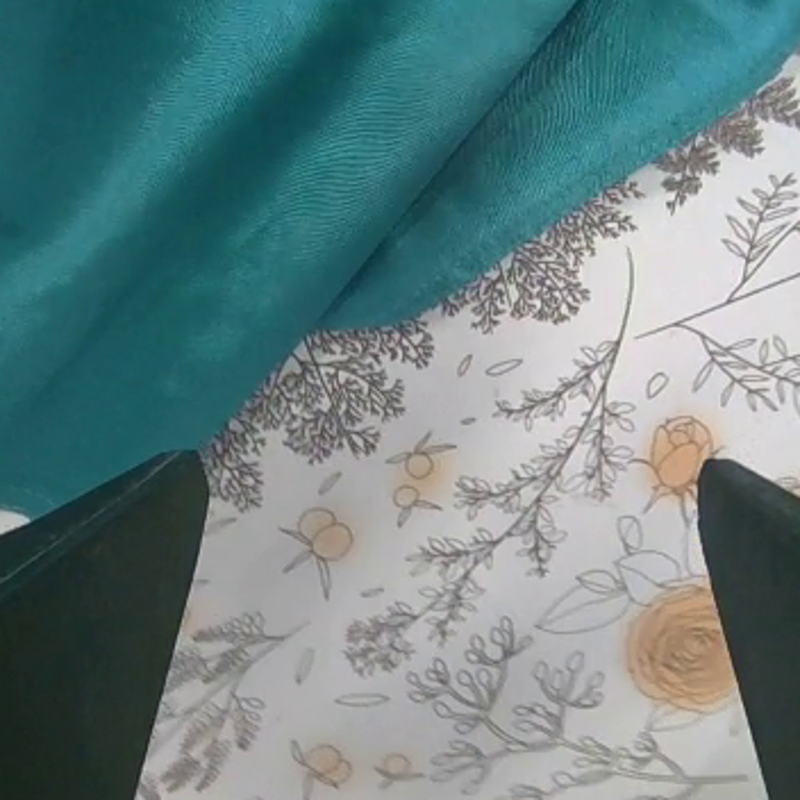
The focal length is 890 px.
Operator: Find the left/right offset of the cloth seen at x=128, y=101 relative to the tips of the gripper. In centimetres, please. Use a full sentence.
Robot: The sideways correction needed to align the end effector with the cloth seen at x=128, y=101 is 6.6 cm to the left.
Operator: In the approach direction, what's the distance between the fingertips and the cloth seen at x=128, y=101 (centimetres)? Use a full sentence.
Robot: Along the tool axis, the cloth seen at x=128, y=101 sits beyond the tool tip by 7.6 cm.
